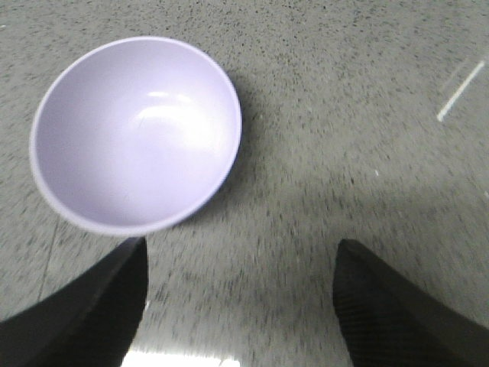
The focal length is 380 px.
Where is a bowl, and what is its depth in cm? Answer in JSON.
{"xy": [136, 131], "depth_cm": 29.5}
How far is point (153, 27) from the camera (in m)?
0.34
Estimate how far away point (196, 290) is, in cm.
26.4
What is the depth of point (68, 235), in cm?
28.1
